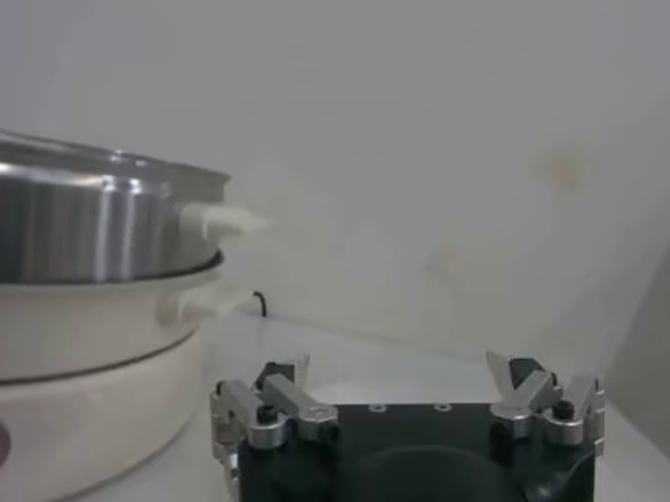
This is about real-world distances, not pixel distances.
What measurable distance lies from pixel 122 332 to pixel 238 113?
511mm

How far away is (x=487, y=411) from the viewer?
0.519 ft

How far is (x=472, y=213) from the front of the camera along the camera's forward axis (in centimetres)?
68.1

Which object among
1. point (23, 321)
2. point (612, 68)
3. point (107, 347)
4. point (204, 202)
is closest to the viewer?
point (23, 321)

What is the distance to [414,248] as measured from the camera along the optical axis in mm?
699

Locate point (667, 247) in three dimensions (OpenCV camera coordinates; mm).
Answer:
(511, -6, 638)

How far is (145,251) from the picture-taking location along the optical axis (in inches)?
11.50

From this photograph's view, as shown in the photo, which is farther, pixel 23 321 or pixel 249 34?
pixel 249 34

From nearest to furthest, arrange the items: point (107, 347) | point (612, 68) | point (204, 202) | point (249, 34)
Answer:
point (107, 347), point (204, 202), point (612, 68), point (249, 34)

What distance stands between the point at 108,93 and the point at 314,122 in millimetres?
333

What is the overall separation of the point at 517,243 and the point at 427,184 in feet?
0.55

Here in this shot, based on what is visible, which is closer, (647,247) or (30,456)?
(30,456)

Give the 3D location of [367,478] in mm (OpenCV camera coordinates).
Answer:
(10, 66, 128)

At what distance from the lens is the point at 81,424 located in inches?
11.21

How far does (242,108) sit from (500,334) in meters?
0.54

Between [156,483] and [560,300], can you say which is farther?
[560,300]

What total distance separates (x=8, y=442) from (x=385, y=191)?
545 millimetres

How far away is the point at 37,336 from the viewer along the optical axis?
0.850ft

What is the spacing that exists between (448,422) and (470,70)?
0.63 meters

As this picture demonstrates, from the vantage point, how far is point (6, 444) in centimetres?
26.1

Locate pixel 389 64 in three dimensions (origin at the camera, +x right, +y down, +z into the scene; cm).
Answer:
(8.5, -28.3, 68.3)

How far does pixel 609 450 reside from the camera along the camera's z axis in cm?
45.9

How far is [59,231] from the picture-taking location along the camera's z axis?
0.26 meters
